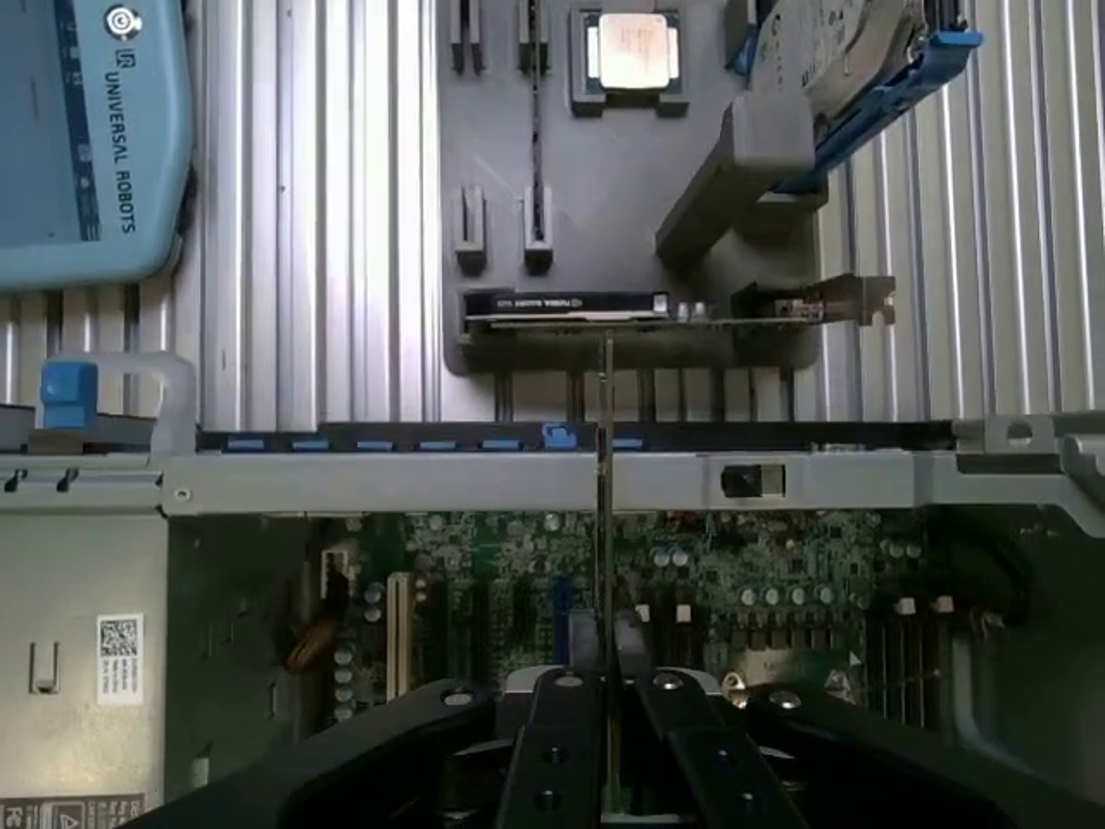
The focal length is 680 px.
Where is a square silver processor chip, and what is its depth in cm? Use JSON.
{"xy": [631, 47], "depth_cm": 36.4}
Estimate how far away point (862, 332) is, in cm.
38.6
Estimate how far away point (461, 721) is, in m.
0.096
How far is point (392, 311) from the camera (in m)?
0.371
